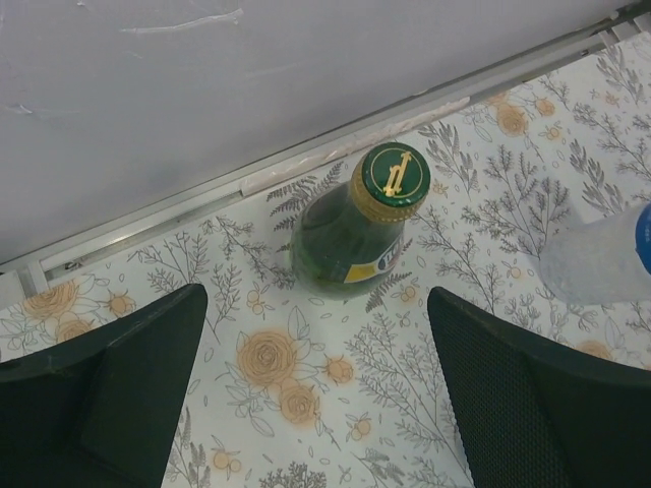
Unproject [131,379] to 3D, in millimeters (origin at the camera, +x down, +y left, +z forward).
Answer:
(31, 44, 94)

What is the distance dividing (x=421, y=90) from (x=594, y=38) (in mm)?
203

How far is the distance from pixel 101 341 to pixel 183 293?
0.04 meters

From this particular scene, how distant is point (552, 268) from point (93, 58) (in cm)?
34.4

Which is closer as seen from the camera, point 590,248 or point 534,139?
point 590,248

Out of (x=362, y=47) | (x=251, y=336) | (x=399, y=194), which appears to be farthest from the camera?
(x=251, y=336)

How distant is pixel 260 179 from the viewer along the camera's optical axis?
13.48 inches

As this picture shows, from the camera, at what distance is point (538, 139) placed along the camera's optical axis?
36.2 cm

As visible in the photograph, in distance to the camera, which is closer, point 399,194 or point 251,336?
point 399,194

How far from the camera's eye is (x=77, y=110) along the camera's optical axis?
0.21 metres

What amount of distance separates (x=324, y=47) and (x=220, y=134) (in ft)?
0.33

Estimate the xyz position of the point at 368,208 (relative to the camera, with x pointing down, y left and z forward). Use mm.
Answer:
(-14, -18, 144)

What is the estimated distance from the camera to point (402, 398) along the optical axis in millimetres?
305

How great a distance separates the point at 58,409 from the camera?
0.07 metres

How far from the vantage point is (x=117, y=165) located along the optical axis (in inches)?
10.86

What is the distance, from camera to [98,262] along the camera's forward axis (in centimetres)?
31.6

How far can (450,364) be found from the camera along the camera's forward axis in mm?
124
